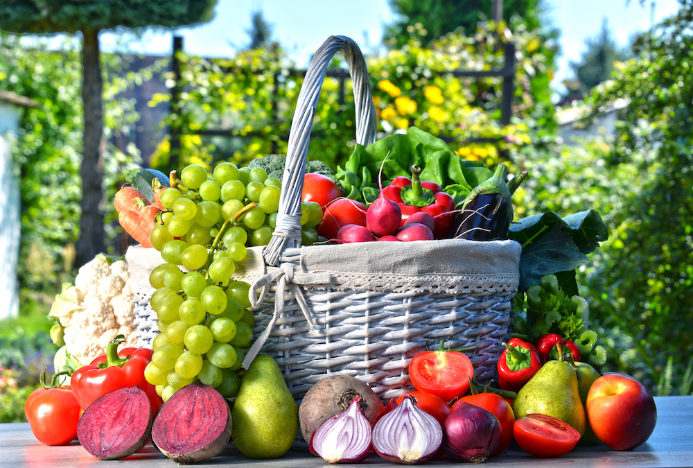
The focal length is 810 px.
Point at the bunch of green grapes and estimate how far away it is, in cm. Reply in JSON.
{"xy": [207, 272], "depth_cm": 84.8}
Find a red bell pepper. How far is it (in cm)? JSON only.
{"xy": [114, 374], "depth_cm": 85.5}
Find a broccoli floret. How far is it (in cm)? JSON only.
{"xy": [281, 161], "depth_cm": 107.5}
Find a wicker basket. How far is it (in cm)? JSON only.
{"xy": [379, 294], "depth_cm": 85.0}
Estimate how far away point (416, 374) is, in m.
0.842
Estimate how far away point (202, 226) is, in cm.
87.2
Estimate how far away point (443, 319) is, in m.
0.866
